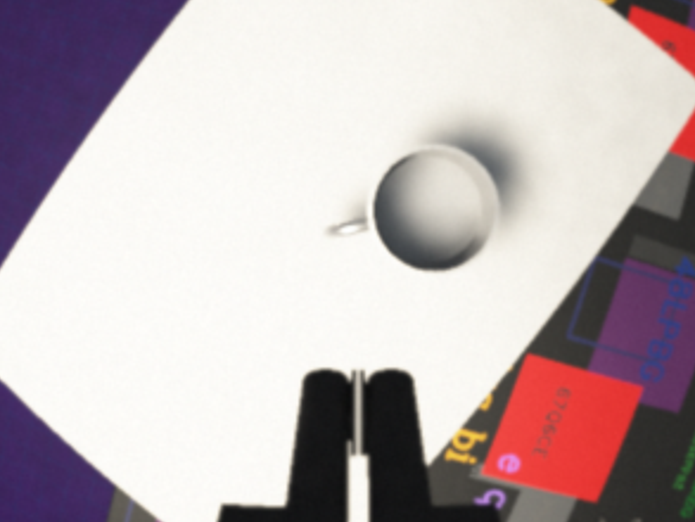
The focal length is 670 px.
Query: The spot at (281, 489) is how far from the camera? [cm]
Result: 56.3 cm.
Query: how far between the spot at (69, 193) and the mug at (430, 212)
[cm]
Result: 31.6 cm.
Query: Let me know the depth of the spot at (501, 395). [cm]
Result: 54.3 cm.
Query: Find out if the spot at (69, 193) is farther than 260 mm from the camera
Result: Yes.
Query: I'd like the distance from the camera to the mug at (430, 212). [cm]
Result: 53.0 cm.
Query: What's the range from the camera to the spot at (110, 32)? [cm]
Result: 121.8 cm.
